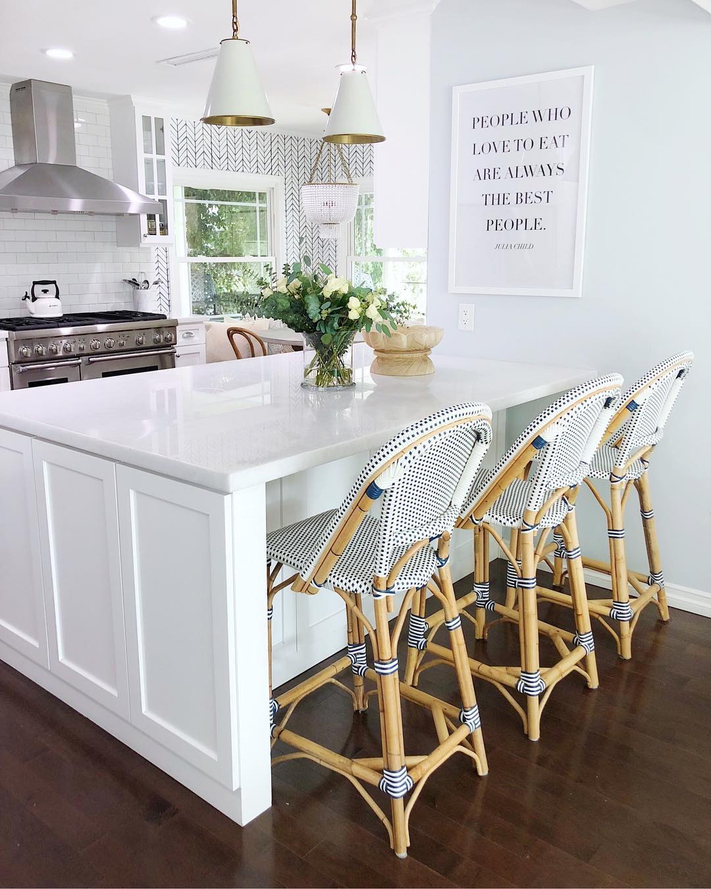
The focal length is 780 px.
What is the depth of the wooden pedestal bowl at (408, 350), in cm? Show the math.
Opposite edges: (365, 341), (442, 331)
True size: about 30.1 cm
Size in the image = sqrt((442 - 365)^2 + (341 - 331)^2) = 78 px
Distance from the camera = focal length * true size / size in the image = 780 * 30.1 / 78 = 301.0 cm
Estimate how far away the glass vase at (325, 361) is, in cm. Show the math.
Opposite edges: (337, 334), (337, 390)
True size: about 19.3 cm
Size in the image = 390 - 334 = 56 px
Distance from the camera = focal length * true size / size in the image = 780 * 19.3 / 56 = 268.8 cm
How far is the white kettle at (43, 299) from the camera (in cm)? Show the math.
Opposite edges: (23, 299), (60, 299)
True size: about 25.9 cm
Size in the image = 60 - 23 = 37 px
Distance from the camera = focal length * true size / size in the image = 780 * 25.9 / 37 = 546.0 cm
